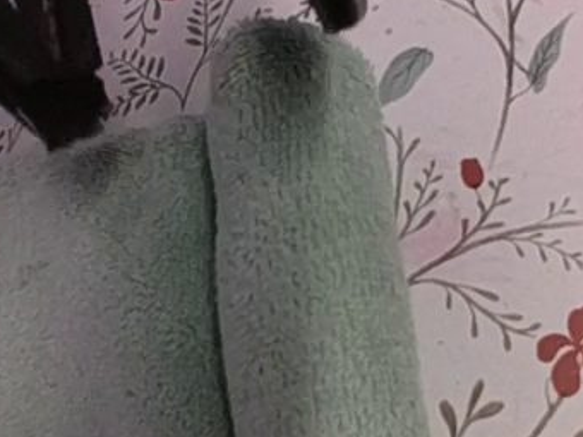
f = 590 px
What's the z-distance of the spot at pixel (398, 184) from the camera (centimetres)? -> 13.5
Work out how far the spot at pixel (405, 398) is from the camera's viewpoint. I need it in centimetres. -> 8.6
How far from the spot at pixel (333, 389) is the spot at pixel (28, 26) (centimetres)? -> 8.1
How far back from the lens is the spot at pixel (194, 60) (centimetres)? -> 17.7
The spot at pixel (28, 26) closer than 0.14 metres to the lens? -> yes
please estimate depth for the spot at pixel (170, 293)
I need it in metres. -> 0.120
